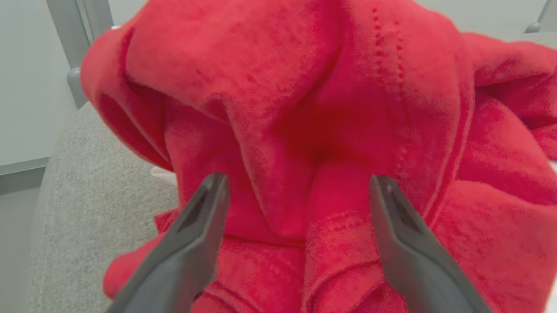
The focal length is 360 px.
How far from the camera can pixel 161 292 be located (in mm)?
71

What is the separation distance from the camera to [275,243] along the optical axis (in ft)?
0.406

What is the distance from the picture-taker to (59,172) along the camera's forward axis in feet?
0.880

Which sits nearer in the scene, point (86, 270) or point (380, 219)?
point (380, 219)

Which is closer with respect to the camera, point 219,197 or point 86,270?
point 219,197

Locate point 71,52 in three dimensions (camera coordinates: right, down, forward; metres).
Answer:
(-0.313, -0.158, 0.543)

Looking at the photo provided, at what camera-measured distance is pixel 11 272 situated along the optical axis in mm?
549

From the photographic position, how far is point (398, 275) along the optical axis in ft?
0.269

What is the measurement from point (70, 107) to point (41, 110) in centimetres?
4.4

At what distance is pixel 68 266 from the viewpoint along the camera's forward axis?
20.4 cm

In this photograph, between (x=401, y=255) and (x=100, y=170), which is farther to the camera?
(x=100, y=170)

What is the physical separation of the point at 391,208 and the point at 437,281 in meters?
0.024

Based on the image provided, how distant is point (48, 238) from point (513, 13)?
98.1 centimetres

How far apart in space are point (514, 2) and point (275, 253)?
36.92 inches

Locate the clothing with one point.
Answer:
[330,112]

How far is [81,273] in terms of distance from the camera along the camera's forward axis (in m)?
0.197

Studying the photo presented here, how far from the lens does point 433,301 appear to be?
6.8 centimetres

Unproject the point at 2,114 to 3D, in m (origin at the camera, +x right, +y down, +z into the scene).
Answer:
(-0.435, -0.066, 0.563)
